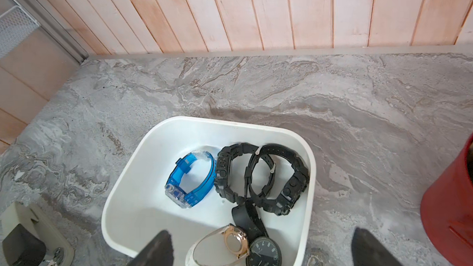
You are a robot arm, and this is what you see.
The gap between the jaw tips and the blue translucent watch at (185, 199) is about 23.9 cm.
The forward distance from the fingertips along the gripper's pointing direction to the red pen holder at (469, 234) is 6.0 cm.
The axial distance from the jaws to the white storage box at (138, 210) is 15.7 cm.
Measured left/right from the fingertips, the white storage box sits 16.9 cm left.
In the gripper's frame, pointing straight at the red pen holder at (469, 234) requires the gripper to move down.
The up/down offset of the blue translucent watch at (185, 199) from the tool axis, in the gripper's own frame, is 14.3 cm down.
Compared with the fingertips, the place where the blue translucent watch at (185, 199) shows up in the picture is higher.
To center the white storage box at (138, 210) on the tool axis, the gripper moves 16.9 cm left and 15.9 cm down.
